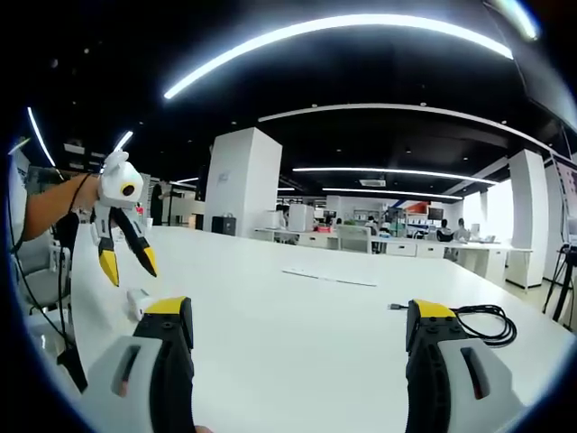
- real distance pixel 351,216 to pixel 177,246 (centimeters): 492.4
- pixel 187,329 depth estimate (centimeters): 8.0
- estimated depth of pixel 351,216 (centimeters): 523.7
